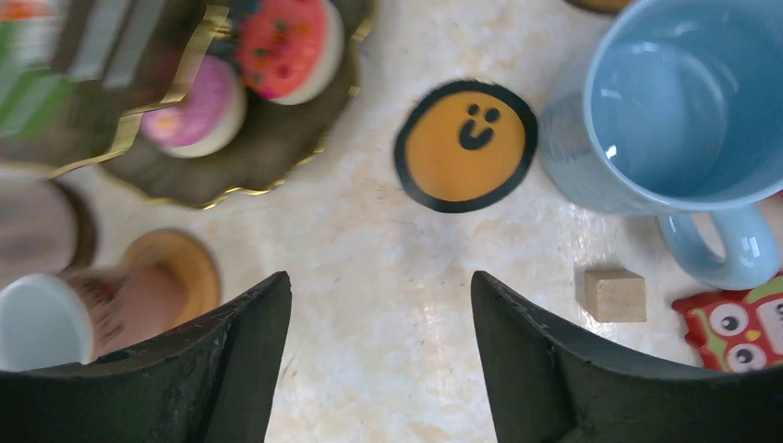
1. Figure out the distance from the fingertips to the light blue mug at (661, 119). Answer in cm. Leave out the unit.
19.4
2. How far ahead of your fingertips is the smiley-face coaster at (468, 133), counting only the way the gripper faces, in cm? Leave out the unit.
12.7
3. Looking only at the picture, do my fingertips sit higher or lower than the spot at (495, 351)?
higher
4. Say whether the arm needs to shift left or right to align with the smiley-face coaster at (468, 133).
right
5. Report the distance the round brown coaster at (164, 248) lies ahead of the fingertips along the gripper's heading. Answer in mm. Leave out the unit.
100
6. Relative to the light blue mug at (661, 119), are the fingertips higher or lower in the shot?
lower
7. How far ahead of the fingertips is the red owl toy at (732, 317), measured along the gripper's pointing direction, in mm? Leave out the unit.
18
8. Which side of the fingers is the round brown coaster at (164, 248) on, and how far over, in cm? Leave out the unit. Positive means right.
-16.8
